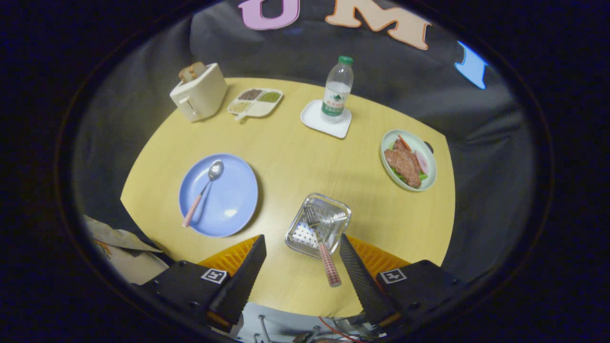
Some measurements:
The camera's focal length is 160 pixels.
What's the camera depth reading for pixel (426, 128)?
The depth is 440 millimeters.
If I'm looking through this camera, how far away is pixel (248, 126)?
It's about 408 millimeters away.
Can you measure pixel (426, 128) to pixel (285, 248)?
About 646 millimeters apart.
When you look at this picture and think about how far things are from the camera, which would you say is nearer, pixel (322, 159) or pixel (246, 81)?
Pixel (322, 159) is closer.
At what distance from the camera does pixel (285, 248) appear?
Roughly 293 millimeters.
Guess how far pixel (283, 142) is from the lens.
Maybe 389 millimeters.
Say the depth of pixel (309, 258).
The depth is 285 millimeters.
